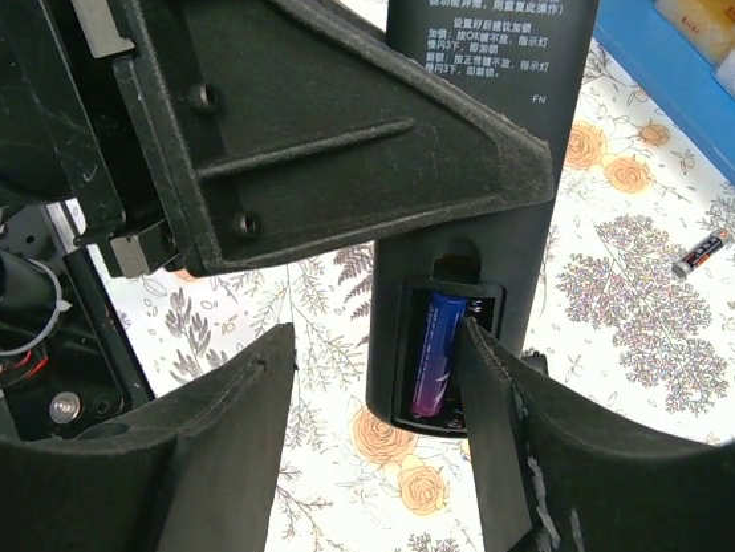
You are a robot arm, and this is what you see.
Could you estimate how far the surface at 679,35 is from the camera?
36.7 cm

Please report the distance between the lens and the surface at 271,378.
11.8 cm

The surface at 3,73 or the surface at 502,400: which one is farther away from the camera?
the surface at 3,73

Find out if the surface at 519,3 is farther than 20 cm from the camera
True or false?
false

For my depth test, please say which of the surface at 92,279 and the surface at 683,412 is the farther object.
the surface at 92,279

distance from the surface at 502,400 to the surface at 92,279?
35.1 cm

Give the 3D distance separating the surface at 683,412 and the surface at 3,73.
35.0 cm

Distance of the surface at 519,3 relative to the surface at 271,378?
9.8 cm

